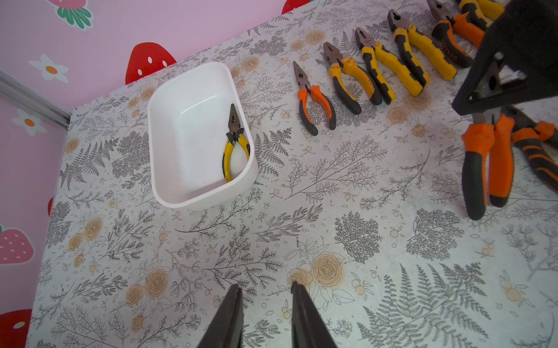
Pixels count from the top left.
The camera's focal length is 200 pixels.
Prompt: Is the TCP nearer the glossy white storage box at 189,108 or the orange-and-black-handled combination pliers at 311,90?
Response: The orange-and-black-handled combination pliers.

